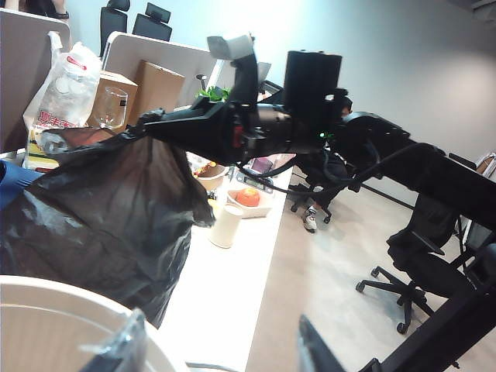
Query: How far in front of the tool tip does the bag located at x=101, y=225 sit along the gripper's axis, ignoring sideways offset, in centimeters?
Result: 24.1 centimeters.
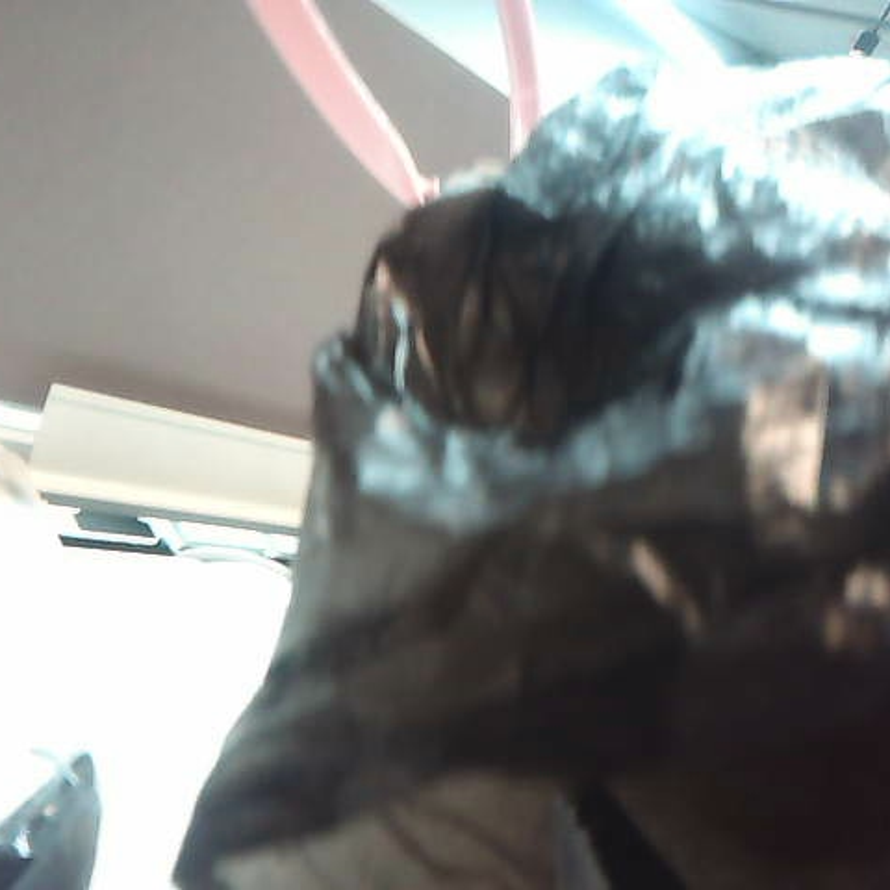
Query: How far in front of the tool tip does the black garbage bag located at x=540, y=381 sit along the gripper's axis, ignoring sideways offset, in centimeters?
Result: 2.2 centimeters.
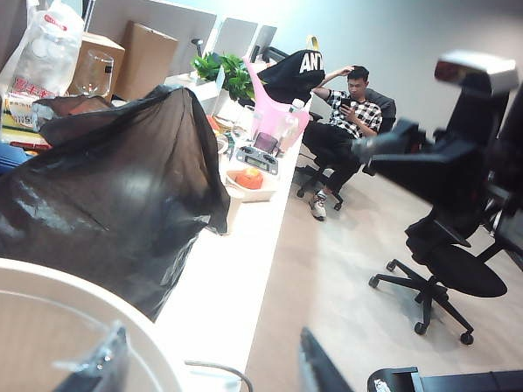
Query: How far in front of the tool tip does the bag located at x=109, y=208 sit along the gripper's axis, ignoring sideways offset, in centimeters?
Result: 26.1 centimeters.
